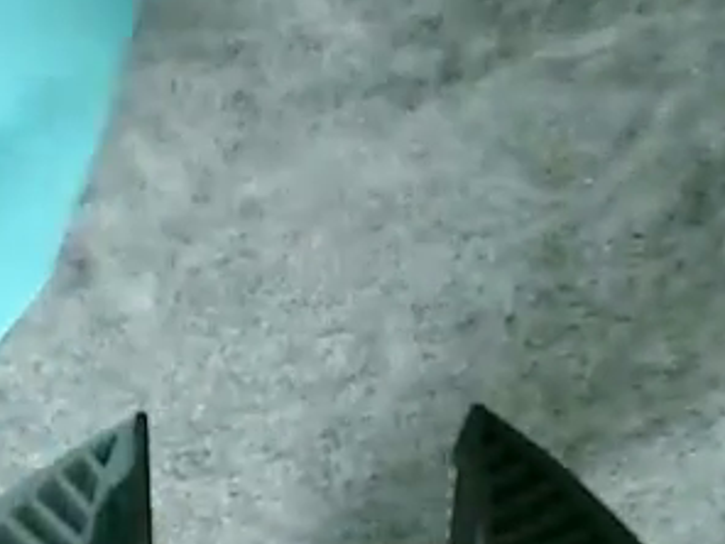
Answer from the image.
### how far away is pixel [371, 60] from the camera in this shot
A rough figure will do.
15 cm.

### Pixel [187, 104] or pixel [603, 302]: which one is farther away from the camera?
Pixel [603, 302].

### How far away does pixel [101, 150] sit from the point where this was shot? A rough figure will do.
15 cm.

